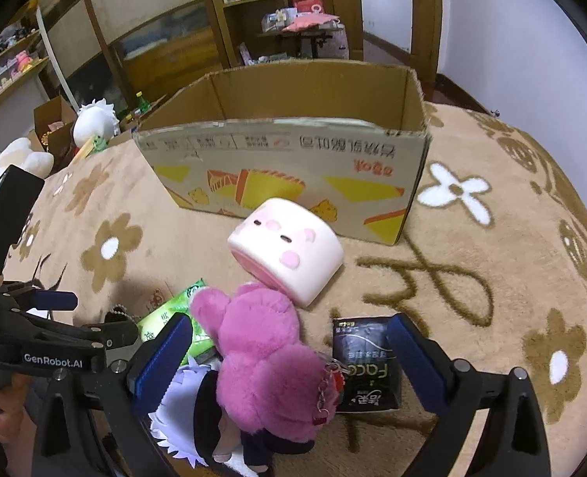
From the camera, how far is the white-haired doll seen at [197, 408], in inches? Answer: approximately 4 in
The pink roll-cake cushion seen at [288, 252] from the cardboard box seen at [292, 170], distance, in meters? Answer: approximately 0.06 m
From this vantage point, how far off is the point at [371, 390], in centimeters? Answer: approximately 12 cm
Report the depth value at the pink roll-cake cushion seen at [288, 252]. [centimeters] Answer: approximately 15 cm
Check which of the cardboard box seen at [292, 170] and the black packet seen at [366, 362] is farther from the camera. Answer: the cardboard box
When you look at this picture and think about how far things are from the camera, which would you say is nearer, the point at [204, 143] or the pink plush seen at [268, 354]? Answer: the pink plush seen at [268, 354]
